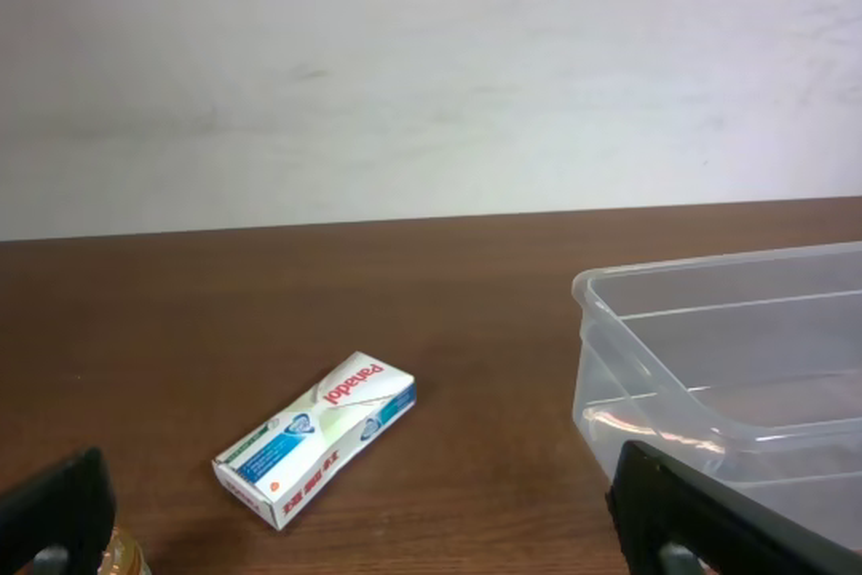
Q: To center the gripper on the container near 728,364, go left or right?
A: Right
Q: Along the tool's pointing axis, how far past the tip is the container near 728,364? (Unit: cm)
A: 21.2cm
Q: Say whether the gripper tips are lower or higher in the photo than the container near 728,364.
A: Lower
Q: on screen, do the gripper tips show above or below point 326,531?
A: Above
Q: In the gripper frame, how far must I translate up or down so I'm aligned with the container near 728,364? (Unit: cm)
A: 12.2cm down
